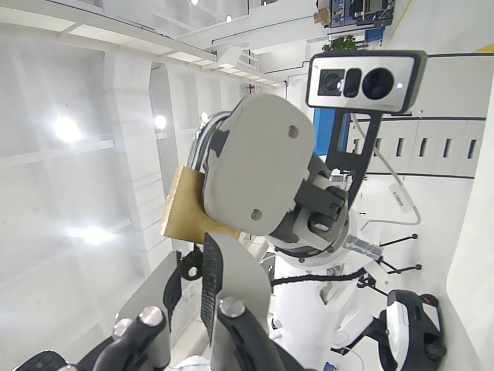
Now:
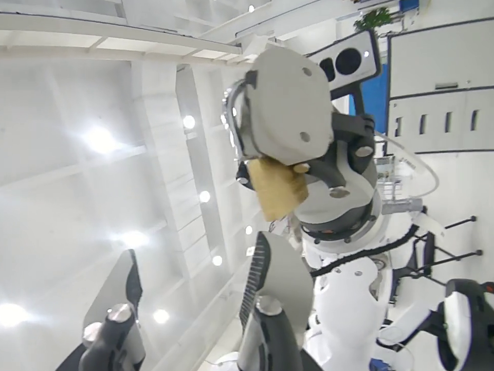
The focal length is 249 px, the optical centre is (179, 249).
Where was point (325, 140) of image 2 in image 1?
moved
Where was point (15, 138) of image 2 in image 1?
out of view
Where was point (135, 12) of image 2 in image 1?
[113, 3]
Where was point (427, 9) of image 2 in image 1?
[389, 41]
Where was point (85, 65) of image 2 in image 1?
[55, 49]
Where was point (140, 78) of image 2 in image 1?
[113, 71]
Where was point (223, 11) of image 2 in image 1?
[202, 16]
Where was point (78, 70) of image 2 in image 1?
[48, 53]
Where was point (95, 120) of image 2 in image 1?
[61, 107]
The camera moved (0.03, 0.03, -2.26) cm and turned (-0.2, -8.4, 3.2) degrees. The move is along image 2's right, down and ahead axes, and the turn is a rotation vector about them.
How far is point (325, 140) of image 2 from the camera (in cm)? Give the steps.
Same point in image 1: it moved, so can't triangulate
Depth ≈ 11.6 cm
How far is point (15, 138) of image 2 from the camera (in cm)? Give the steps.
Same point in image 1: out of view, so can't triangulate
Depth ≈ 291.2 cm
